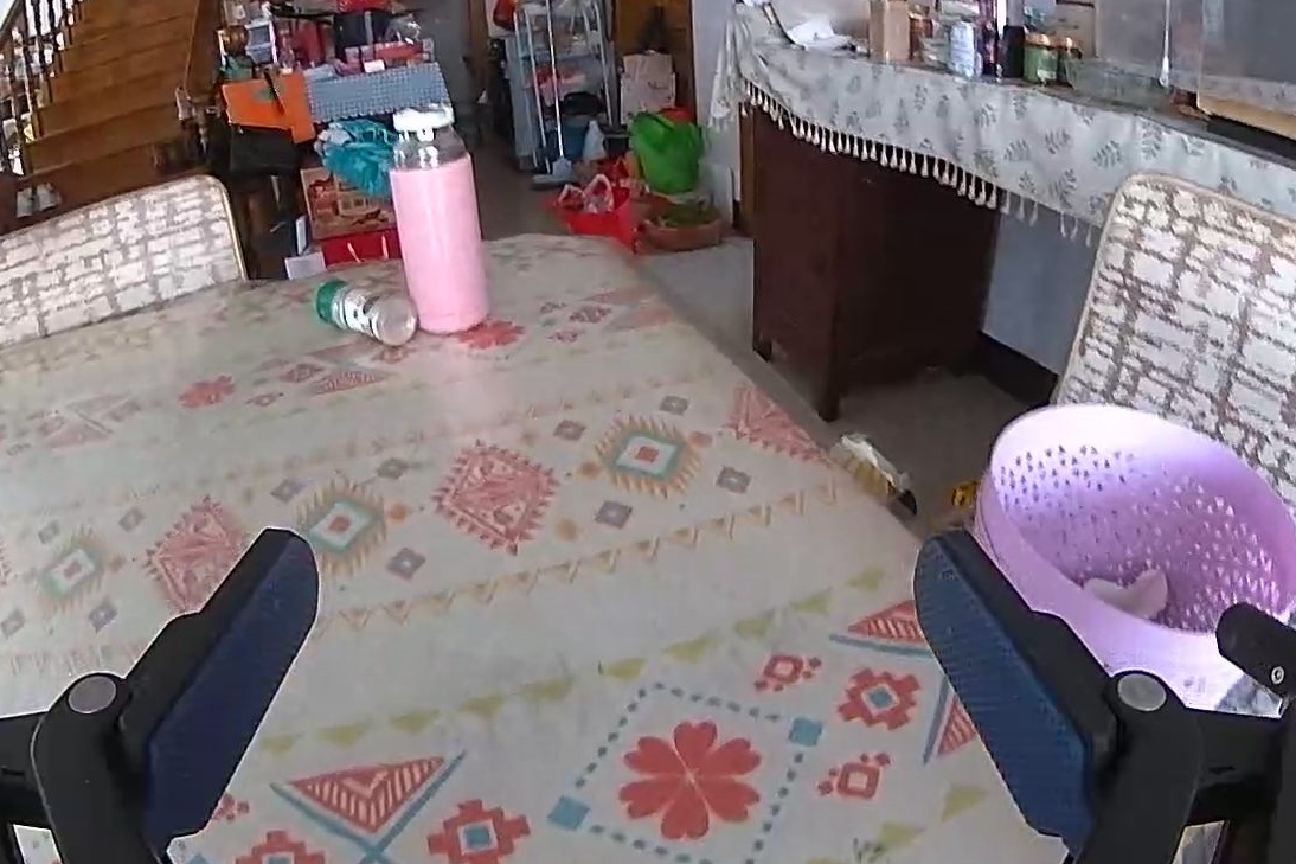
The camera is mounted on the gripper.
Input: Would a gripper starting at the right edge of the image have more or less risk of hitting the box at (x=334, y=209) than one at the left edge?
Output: less
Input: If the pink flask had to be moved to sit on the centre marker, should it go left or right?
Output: right
